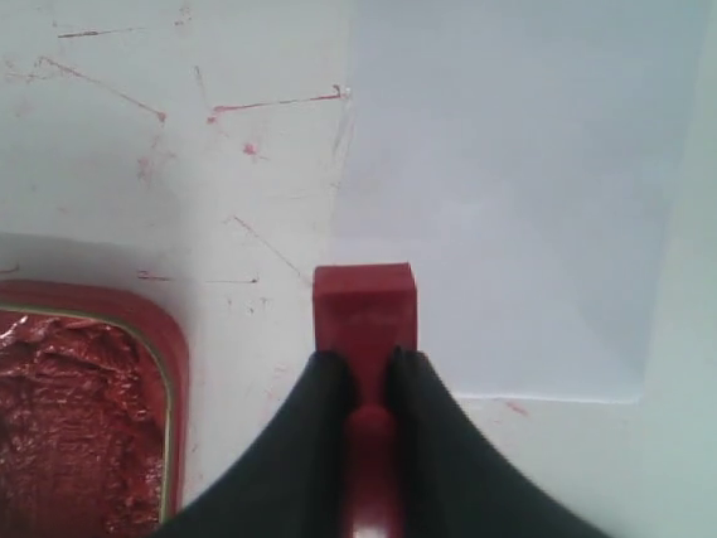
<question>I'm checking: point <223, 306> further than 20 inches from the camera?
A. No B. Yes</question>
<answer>A.</answer>
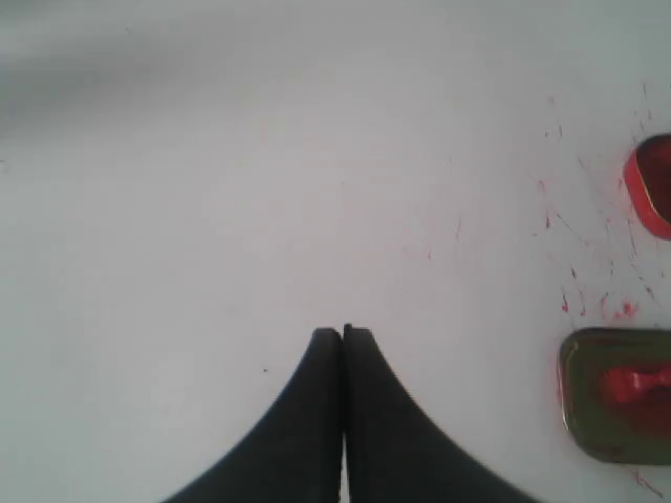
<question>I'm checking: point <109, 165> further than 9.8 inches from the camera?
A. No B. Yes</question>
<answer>B.</answer>
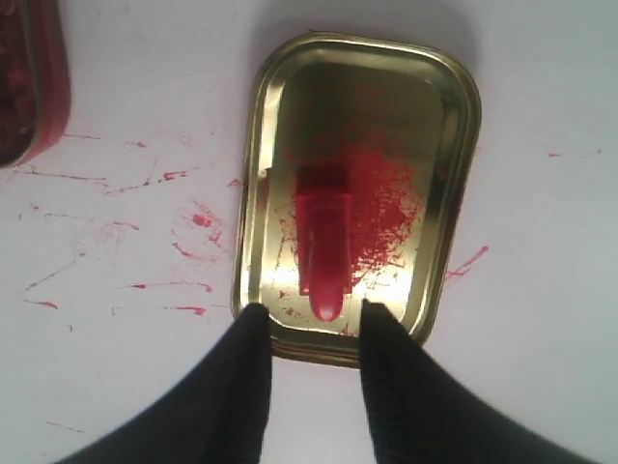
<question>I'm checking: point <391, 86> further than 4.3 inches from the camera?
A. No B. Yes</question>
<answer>B.</answer>
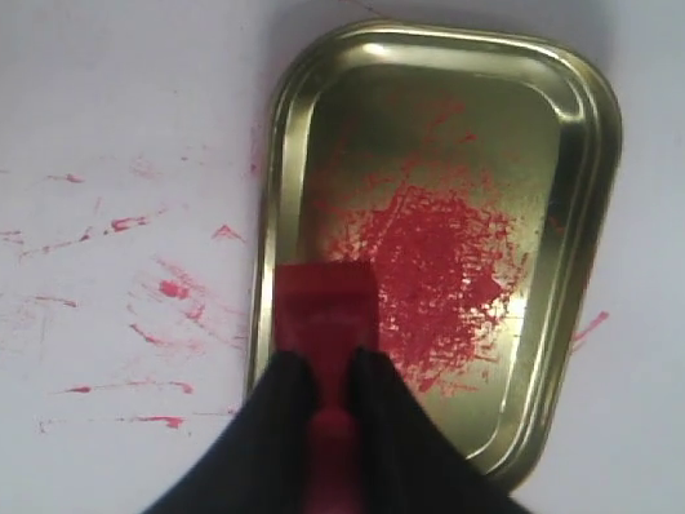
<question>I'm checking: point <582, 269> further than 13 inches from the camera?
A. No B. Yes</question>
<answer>A.</answer>
